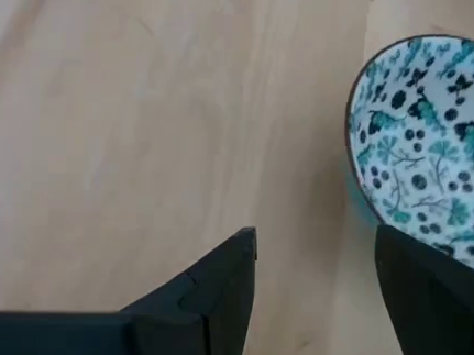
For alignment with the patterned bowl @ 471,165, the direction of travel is right.
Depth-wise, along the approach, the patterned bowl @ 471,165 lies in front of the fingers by 8.8 cm.
